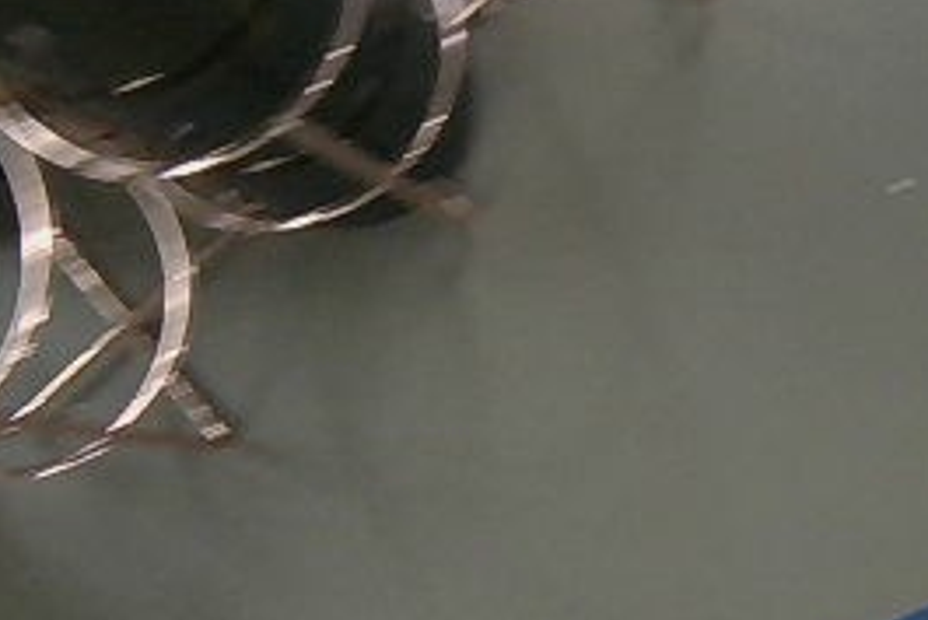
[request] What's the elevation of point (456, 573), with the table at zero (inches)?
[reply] 0.0 in
